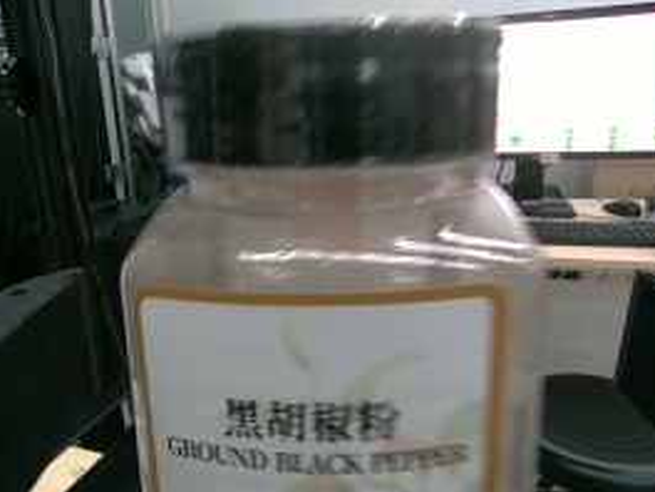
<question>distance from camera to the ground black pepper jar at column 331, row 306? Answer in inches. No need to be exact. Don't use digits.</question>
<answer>three inches</answer>
